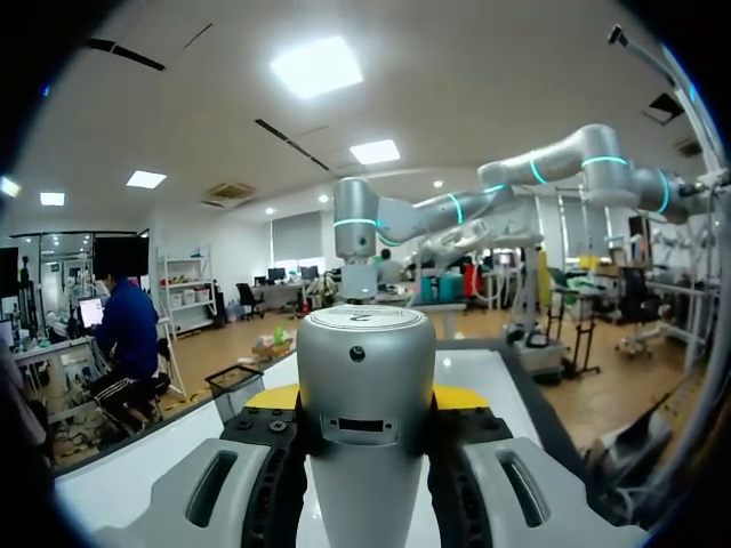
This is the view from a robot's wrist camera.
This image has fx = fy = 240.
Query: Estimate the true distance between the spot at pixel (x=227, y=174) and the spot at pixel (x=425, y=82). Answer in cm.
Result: Roughly 306.4 cm.
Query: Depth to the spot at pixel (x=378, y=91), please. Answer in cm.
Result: About 174.0 cm from the camera.
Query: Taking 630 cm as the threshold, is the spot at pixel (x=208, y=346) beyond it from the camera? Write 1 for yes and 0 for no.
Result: 0
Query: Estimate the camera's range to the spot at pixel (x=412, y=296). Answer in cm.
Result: It's 175.7 cm away.
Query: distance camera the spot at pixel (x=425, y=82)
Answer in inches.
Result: Roughly 62.5 in.
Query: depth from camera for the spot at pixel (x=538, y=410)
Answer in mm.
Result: It's about 300 mm away.
